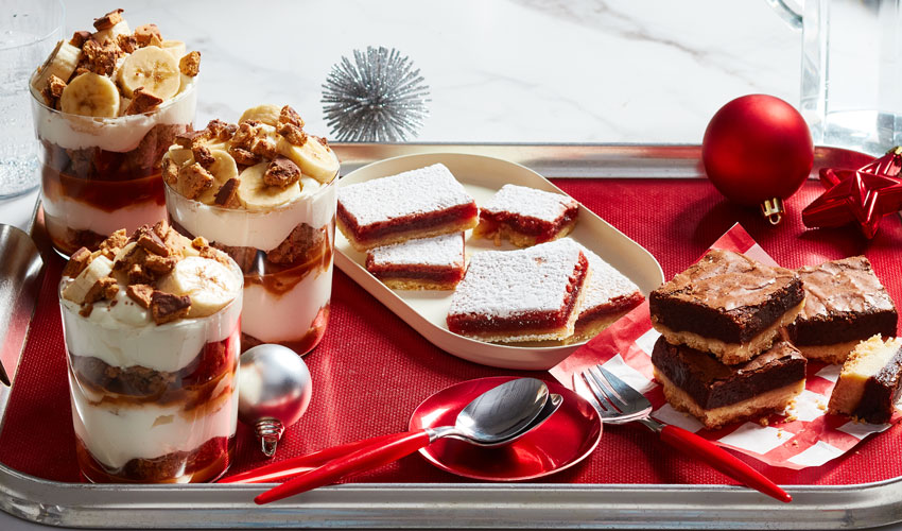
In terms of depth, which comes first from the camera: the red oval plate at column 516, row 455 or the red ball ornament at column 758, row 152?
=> the red oval plate
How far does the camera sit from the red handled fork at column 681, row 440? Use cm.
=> approximately 75.5 cm
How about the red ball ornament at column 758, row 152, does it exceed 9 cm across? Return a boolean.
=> false
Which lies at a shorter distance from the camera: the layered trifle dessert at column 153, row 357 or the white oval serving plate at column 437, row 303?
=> the layered trifle dessert
